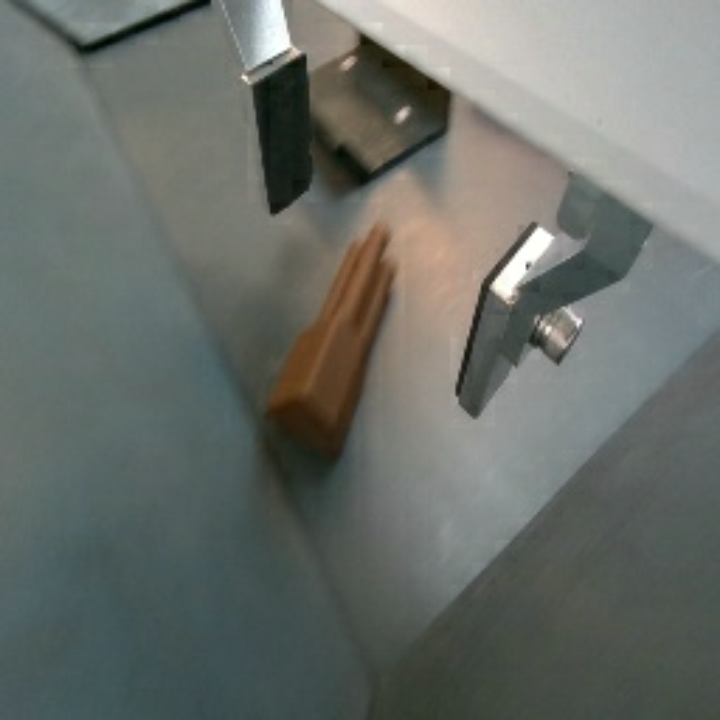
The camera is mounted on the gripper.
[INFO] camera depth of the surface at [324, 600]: 18.7 cm
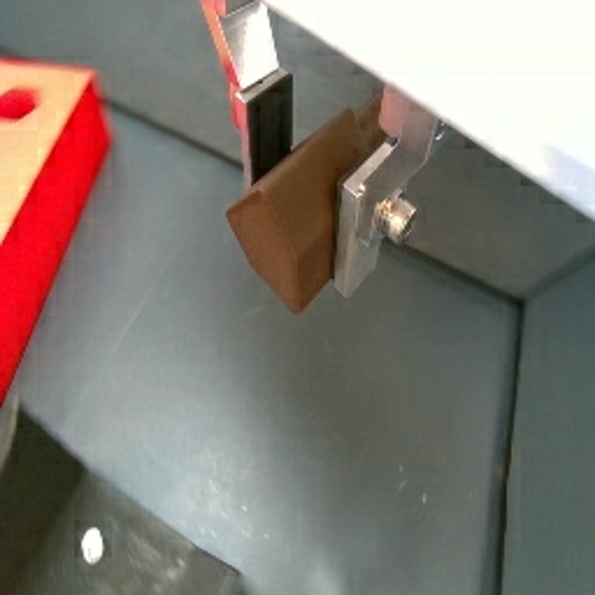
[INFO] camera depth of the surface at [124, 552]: 18.4 cm
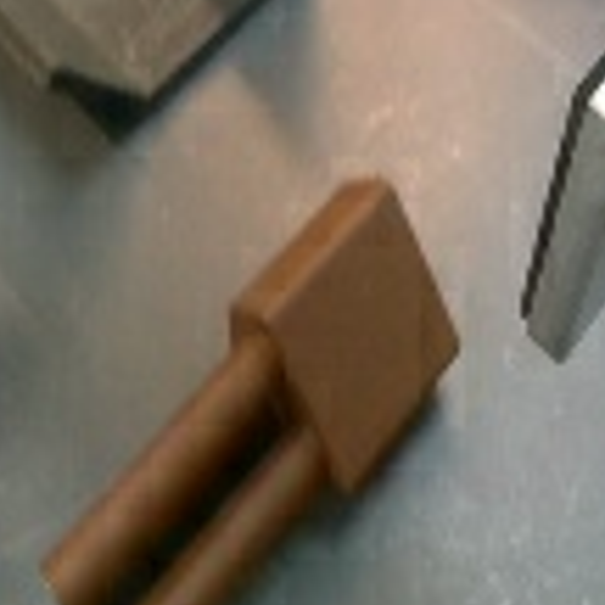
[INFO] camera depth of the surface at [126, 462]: 22.2 cm
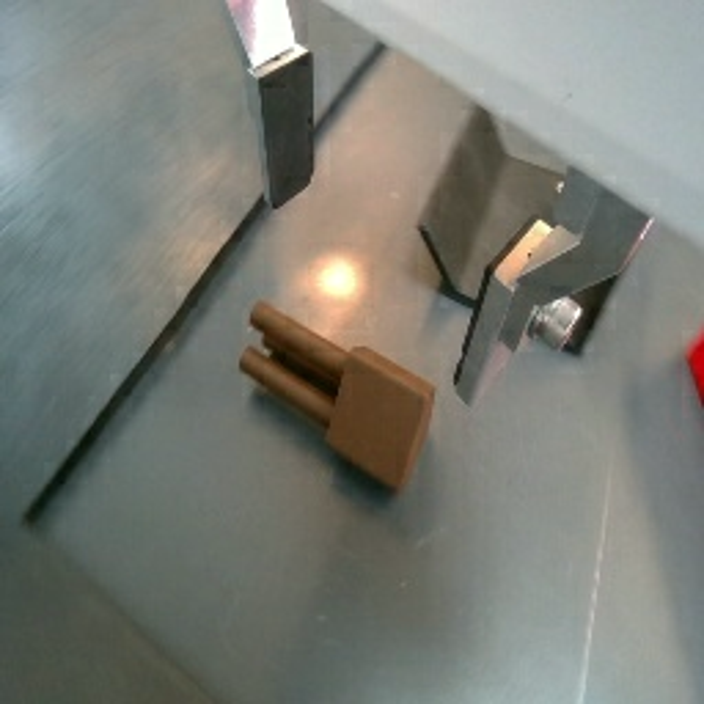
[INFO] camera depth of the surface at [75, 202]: 23.7 cm
